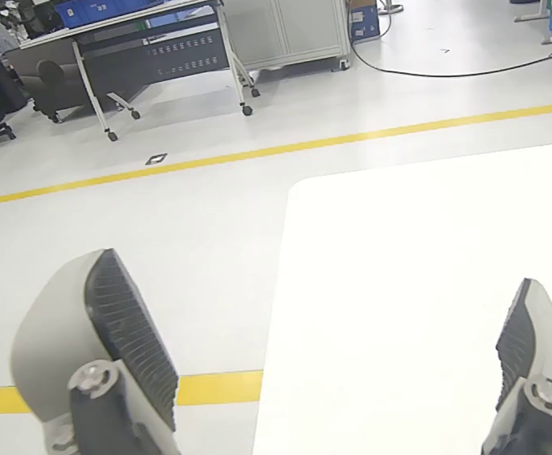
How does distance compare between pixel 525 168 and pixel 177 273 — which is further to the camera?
pixel 177 273

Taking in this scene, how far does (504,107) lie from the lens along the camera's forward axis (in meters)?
2.03

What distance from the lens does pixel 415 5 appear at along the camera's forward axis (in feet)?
13.83

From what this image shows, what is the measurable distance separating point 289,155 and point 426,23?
7.996 ft

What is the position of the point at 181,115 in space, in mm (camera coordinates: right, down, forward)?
(-712, -845, 3141)

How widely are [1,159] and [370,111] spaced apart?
303.3 centimetres

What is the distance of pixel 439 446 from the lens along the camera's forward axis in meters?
0.24

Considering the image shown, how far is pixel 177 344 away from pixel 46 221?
1.47m

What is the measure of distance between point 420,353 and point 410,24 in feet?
13.48

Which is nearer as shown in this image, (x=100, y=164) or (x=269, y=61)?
(x=100, y=164)

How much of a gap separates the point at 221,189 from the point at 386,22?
9.583 ft

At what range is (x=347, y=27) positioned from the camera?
3201 millimetres

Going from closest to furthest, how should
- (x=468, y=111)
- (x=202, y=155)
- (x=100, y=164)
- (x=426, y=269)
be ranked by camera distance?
1. (x=426, y=269)
2. (x=468, y=111)
3. (x=202, y=155)
4. (x=100, y=164)

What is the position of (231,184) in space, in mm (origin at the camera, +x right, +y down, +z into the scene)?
(-234, -228, 2141)

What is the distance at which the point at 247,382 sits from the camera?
3.800 feet

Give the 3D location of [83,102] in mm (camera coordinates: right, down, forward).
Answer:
(-1657, -1076, 3652)

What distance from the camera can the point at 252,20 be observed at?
10.030 feet

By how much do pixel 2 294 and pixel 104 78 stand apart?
1.80 m

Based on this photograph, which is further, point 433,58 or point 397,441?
point 433,58

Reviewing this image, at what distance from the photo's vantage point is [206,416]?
110.6cm

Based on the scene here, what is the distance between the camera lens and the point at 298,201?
1.661 feet

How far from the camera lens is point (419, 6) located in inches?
162.83

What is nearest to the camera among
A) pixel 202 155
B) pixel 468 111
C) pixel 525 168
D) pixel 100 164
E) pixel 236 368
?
pixel 525 168
